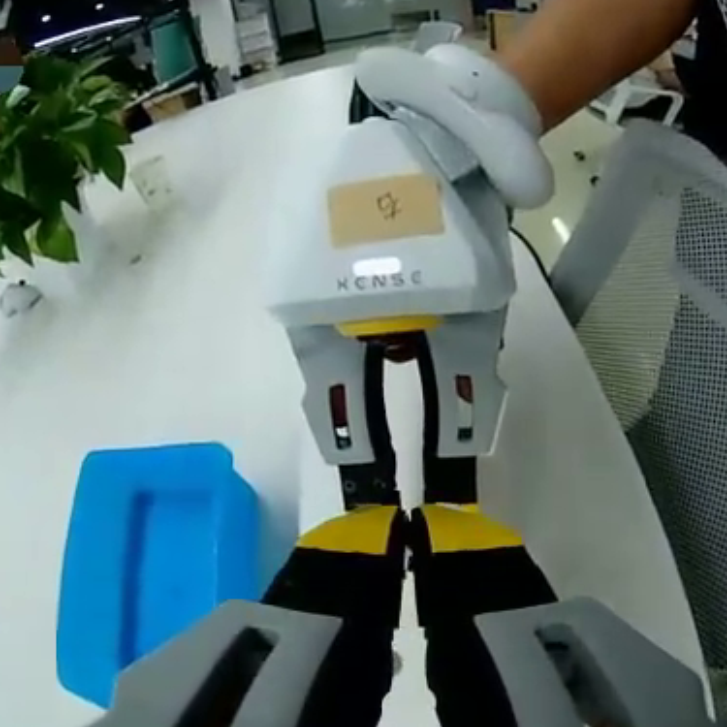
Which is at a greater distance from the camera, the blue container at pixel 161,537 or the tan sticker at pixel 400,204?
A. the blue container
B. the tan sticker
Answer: A.
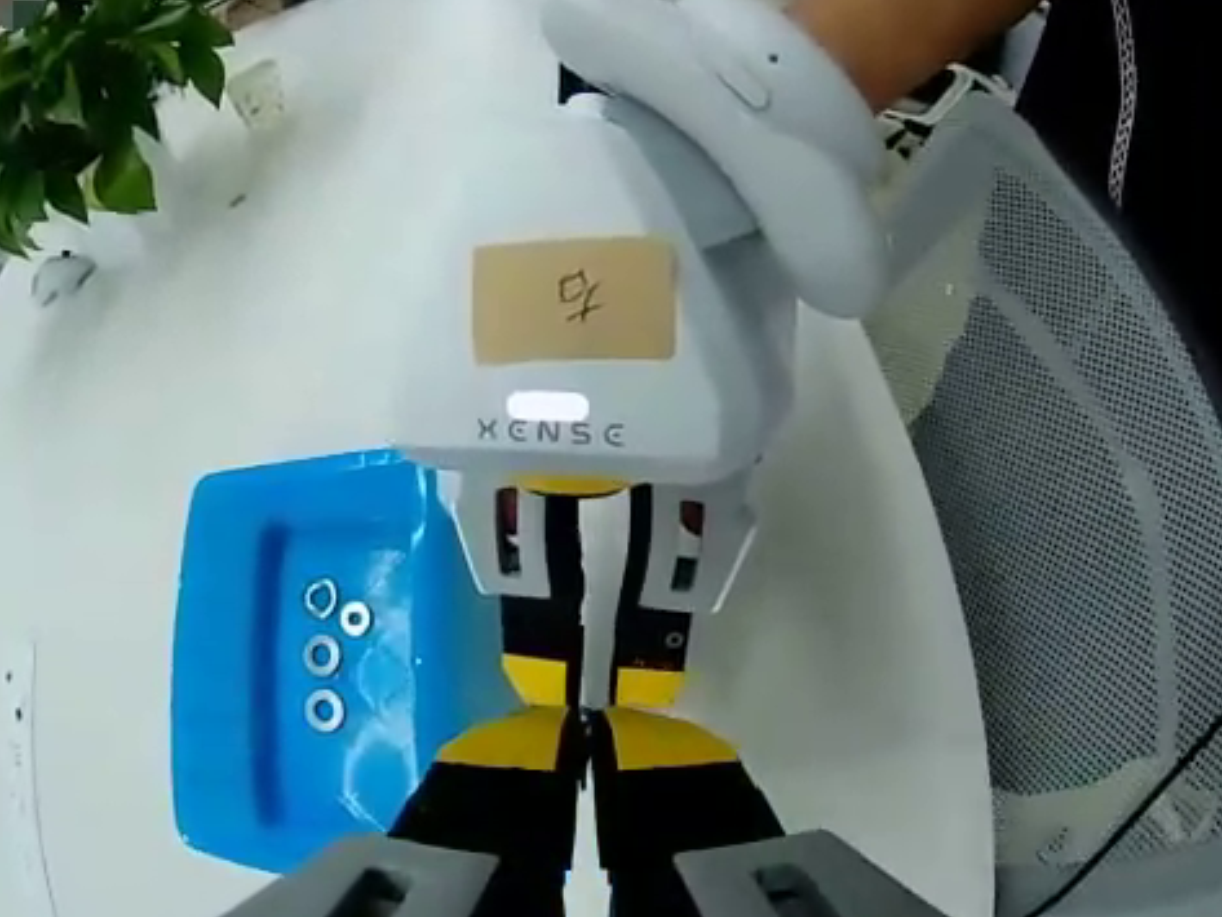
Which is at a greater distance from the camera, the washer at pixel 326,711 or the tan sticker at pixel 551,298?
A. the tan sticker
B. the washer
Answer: B.
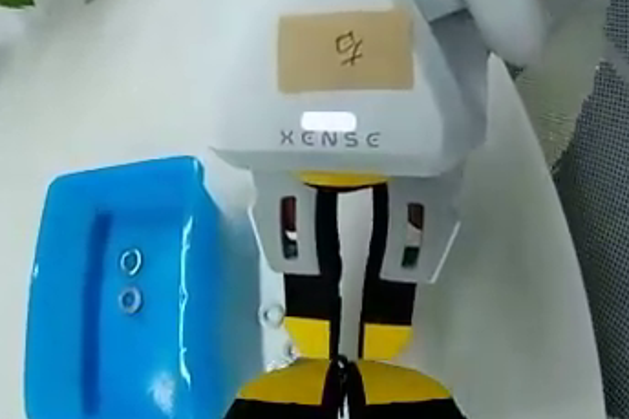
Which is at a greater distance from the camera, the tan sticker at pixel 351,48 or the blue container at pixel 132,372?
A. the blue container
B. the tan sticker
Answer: A.
